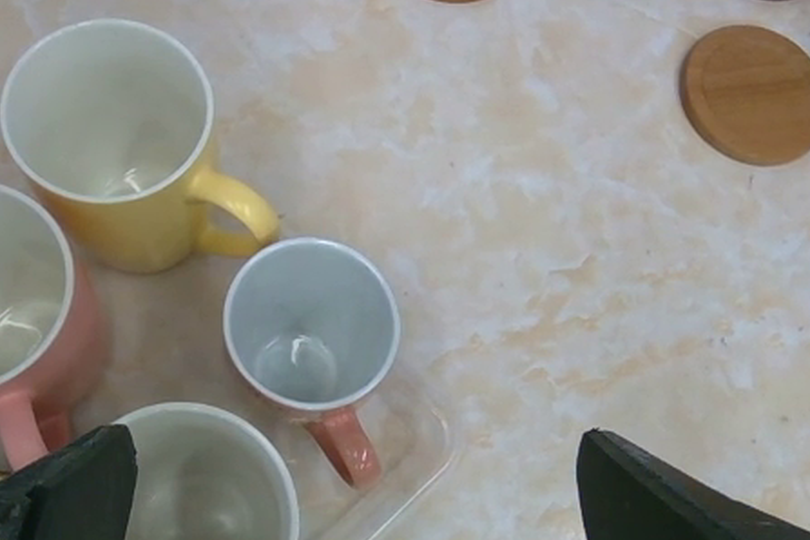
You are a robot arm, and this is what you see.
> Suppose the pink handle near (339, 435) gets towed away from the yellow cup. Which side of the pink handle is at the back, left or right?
left
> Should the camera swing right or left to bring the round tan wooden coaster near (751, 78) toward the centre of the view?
right
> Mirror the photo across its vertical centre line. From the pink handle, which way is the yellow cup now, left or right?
right
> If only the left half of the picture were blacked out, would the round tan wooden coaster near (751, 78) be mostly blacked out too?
no
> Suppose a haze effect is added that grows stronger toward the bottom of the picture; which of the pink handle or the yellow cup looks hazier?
the pink handle
